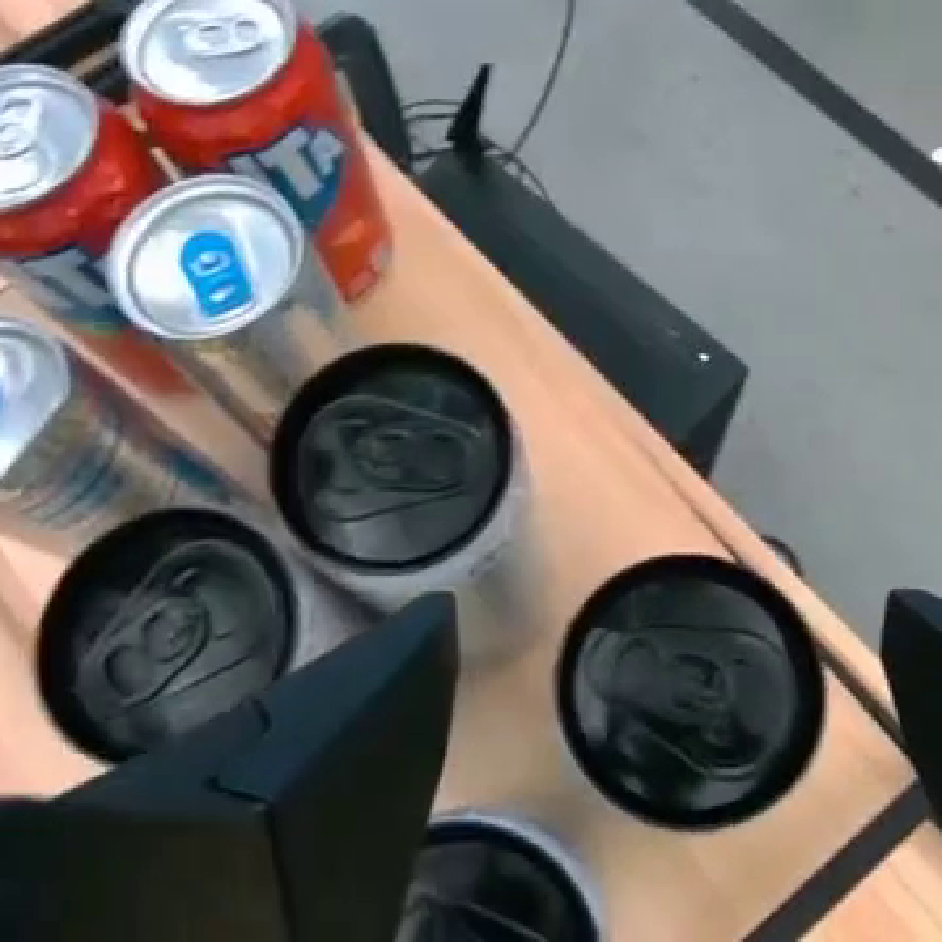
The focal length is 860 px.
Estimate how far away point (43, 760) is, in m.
0.452
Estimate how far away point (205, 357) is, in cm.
23.4
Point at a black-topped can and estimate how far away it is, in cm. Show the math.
Location: (692, 668)
Endpoints: (690, 556), (690, 828)
Size in the image = 828 - 556 = 272 px
True size ≈ 5.5 cm
Distance = focal length * true size / size in the image = 860 * 5.5 / 272 = 17.4 cm
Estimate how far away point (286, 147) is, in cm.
28.2
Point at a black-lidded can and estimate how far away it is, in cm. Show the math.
Location: (192, 610)
Endpoints: (40, 691), (289, 552)
Size in the image = sqrt((289 - 40)^2 + (691 - 552)^2) = 285 px
True size ≈ 5.6 cm
Distance = focal length * true size / size in the image = 860 * 5.6 / 285 = 16.9 cm
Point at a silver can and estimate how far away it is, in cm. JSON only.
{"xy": [11, 440], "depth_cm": 21.1}
